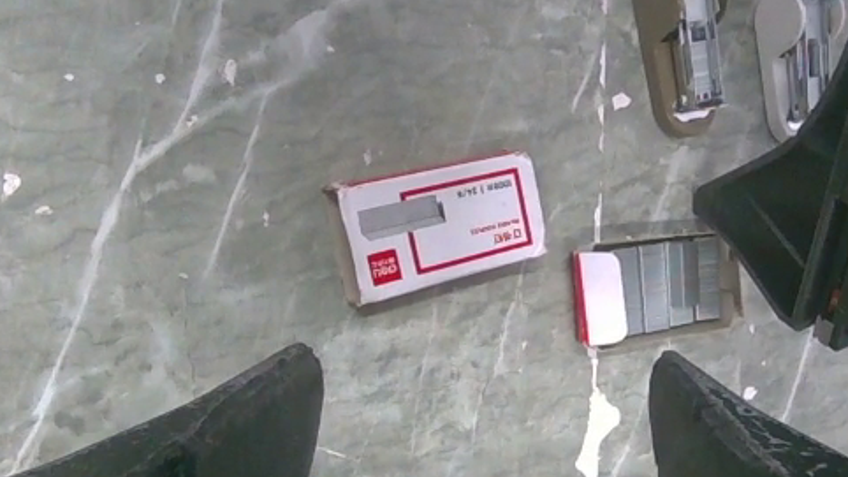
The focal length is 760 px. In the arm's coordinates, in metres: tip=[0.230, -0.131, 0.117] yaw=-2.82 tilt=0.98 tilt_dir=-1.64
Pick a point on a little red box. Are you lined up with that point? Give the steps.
Little red box: pixel (440, 224)
Going straight down, the gripper lands at: (325, 318)
Offset right in the picture ≈ 0.033 m
Offset up in the picture ≈ 0.030 m
Picture right, in the arm's axes = (cos(yaw), sin(yaw)) = (cos(-2.82), sin(-2.82)) = (-0.949, -0.316)
Picture up, in the arm's axes = (-sin(yaw), cos(yaw)) = (0.316, -0.949)
Move = offset right × picture right + offset up × picture up = 0.033 × (-0.949, -0.316) + 0.030 × (0.316, -0.949) = (-0.022, -0.039) m
New position = tip + move = (0.230, -0.131) + (-0.022, -0.039) = (0.208, -0.170) m
Distance to move = √((-0.022)² + (-0.039)²) = 0.045 m
Lined up (within 0.02 m)? 0.045 ≥ 0.02, so no
